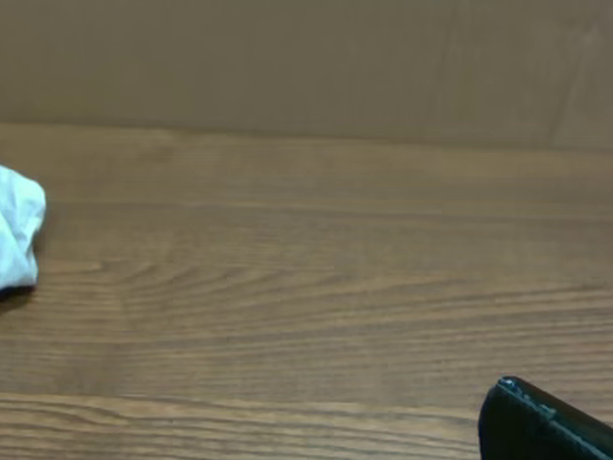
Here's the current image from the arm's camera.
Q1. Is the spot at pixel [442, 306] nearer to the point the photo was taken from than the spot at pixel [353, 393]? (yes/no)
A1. no

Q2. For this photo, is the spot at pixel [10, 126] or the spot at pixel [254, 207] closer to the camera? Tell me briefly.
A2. The nearer one is the spot at pixel [254, 207].

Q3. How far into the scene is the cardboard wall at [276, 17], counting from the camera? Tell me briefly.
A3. The cardboard wall at [276, 17] sits about 550 mm away.

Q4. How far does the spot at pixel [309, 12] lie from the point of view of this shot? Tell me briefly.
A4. Roughly 551 mm.

